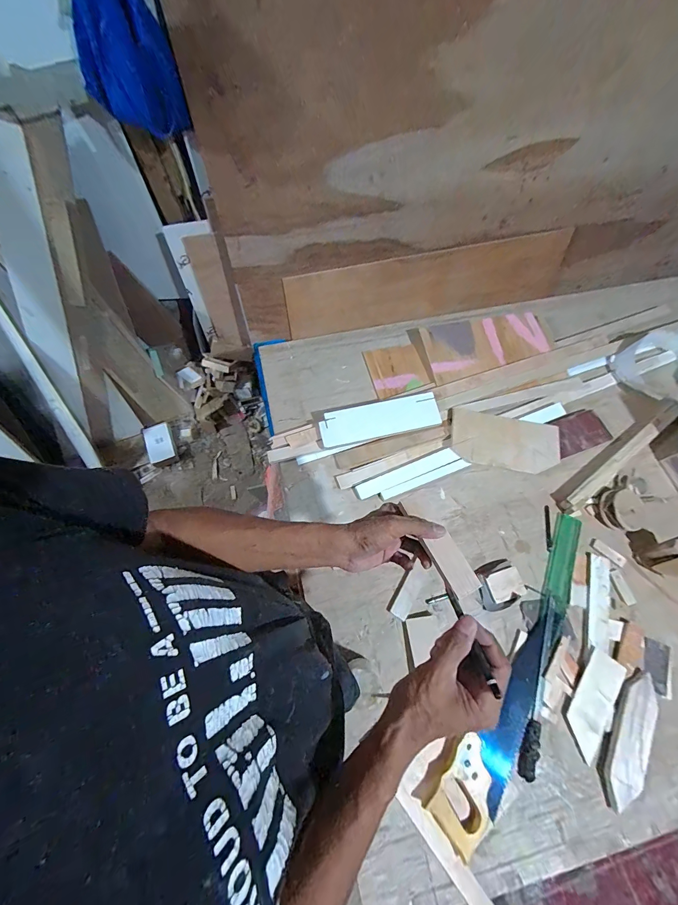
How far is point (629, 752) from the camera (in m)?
0.58
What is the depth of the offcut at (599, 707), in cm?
61.3
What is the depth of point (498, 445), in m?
0.79
